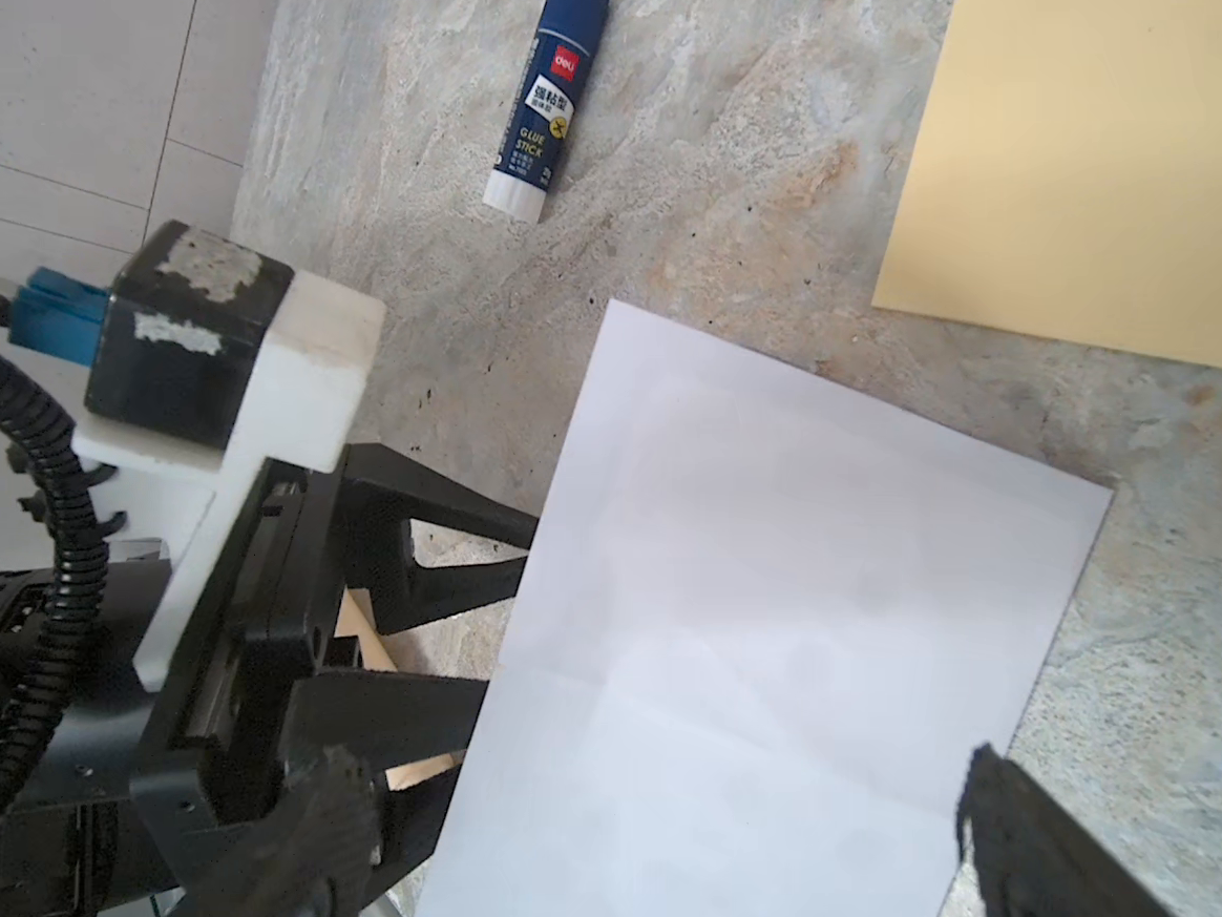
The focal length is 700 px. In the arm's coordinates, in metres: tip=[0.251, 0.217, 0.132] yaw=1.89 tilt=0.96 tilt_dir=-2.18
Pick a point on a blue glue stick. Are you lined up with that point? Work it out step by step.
Blue glue stick: pixel (577, 3)
Spot straight below the gripper: (958, 695)
Error right in the image ~ -0.120 m
Error up in the image ~ 0.248 m
Image right, in the arm's axes = (cos(yaw), sin(yaw)) = (cos(1.89), sin(1.89)) = (-0.314, 0.949)
Image up, in the arm's axes = (-sin(yaw), cos(yaw)) = (-0.949, -0.314)
Move = error right * image right + error up * image up = -0.120 * (-0.314, 0.949) + 0.248 * (-0.949, -0.314) = (-0.198, -0.192) m
Goal = tip + move = (0.251, 0.217) + (-0.198, -0.192) = (0.053, 0.025) m
Distance to move = sqrt((-0.198)**2 + (-0.192)**2) = 0.276 m
Lined up (within 0.02 m)? 0.276 >= 0.02, so no
